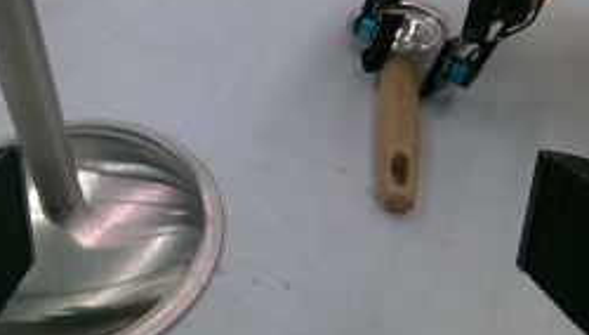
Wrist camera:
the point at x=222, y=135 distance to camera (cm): 29.2
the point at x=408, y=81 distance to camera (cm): 32.3
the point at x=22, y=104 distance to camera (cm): 17.5
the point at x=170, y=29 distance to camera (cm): 36.6
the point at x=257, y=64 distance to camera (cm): 34.6
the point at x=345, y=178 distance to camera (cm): 28.1
